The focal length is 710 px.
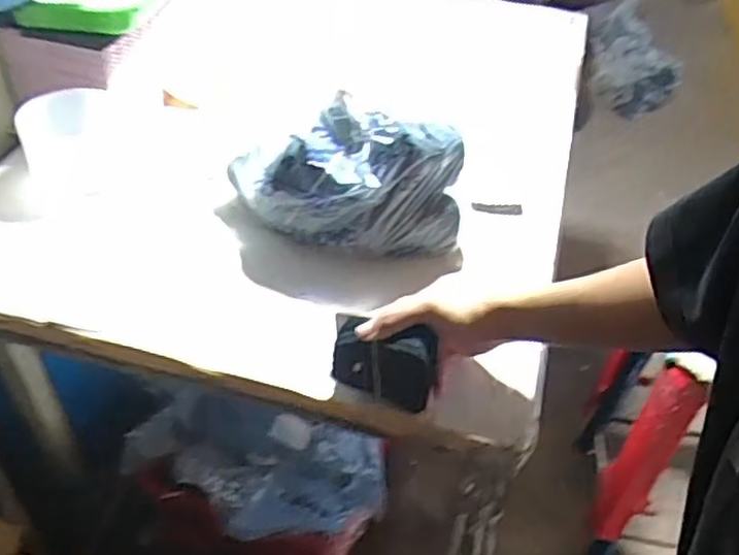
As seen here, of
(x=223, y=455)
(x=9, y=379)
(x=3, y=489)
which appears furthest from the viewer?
(x=223, y=455)

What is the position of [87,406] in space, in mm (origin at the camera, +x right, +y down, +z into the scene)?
(-532, 244, 1316)

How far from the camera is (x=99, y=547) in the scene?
4.624 feet

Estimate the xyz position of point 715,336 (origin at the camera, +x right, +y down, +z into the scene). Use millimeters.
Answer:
(195, 33, 416)

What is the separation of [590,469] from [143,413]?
1043mm

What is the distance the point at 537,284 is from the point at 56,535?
5.483 feet

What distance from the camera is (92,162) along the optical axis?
1041 millimetres

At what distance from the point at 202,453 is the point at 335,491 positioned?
0.253 meters

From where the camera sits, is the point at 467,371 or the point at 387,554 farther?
the point at 387,554

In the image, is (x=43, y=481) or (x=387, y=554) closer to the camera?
(x=43, y=481)

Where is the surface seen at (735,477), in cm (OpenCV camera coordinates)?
(19.2, 10.5, 38.7)

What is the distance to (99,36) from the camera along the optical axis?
0.916 metres

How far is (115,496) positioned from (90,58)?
85.6cm

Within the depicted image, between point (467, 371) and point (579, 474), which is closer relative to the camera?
point (467, 371)

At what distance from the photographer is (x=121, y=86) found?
1.055 metres

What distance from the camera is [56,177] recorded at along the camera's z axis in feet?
3.224

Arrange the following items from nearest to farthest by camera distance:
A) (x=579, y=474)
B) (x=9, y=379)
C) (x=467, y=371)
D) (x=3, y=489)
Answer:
(x=467, y=371)
(x=3, y=489)
(x=9, y=379)
(x=579, y=474)

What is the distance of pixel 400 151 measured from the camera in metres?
0.738

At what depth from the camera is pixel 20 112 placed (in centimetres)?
89.0

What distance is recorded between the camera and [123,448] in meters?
1.378

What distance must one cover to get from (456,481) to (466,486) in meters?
0.010

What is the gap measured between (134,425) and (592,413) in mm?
1005

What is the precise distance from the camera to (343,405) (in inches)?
26.41
